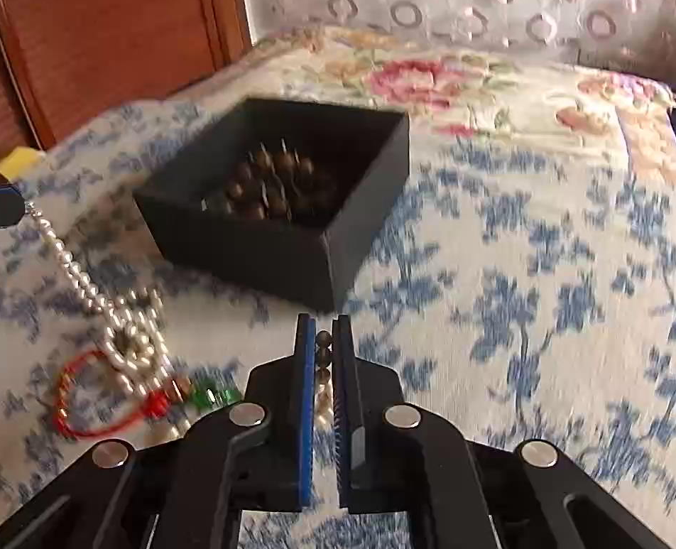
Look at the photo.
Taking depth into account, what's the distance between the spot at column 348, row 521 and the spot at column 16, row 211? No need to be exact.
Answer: 0.21 metres
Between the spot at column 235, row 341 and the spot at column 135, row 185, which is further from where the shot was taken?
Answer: The spot at column 135, row 185
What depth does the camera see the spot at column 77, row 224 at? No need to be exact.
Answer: 0.31 metres
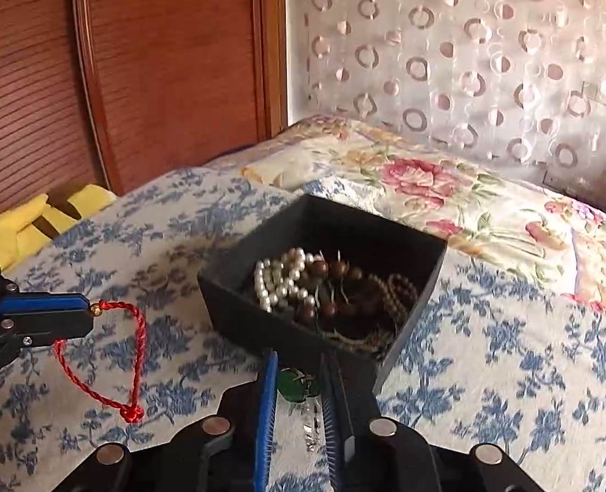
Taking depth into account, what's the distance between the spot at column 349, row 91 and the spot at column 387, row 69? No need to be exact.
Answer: 0.30 metres
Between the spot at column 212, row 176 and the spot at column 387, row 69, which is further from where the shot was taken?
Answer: The spot at column 387, row 69
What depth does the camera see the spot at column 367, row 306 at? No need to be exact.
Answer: 0.23 metres
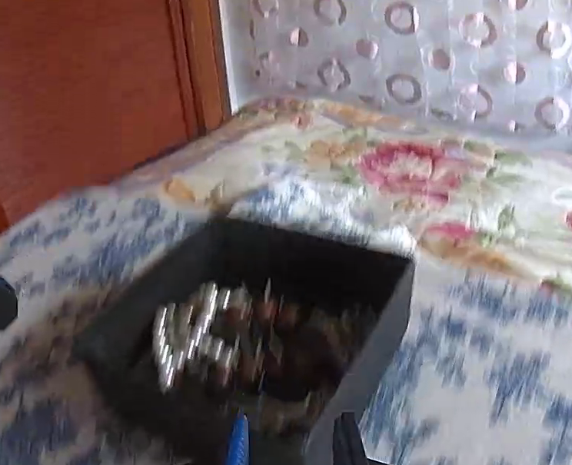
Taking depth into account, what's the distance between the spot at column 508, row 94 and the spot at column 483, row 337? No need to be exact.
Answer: 1.85 metres
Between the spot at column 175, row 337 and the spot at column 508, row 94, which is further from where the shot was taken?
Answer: The spot at column 508, row 94
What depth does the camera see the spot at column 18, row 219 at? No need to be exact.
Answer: 0.92 metres
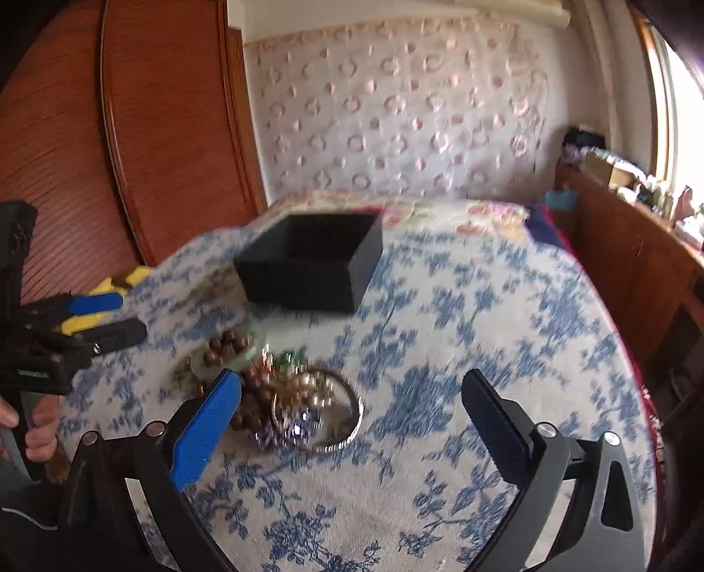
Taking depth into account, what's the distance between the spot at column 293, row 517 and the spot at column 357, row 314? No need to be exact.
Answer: 0.18 metres
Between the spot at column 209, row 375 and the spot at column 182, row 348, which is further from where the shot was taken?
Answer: The spot at column 182, row 348
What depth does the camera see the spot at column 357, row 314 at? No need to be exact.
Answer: 0.26 metres
